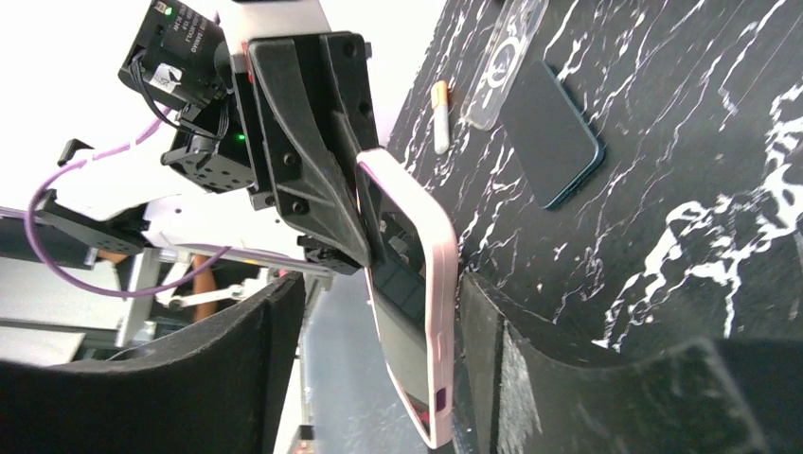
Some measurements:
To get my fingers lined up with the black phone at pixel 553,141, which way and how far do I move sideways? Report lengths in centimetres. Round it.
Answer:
14 right
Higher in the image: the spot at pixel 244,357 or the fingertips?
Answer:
the fingertips
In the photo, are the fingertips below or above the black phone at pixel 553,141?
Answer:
below
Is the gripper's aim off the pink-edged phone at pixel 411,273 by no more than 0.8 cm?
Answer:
nope
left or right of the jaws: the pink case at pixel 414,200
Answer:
right
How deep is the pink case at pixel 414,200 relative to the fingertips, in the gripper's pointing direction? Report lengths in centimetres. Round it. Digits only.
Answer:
2
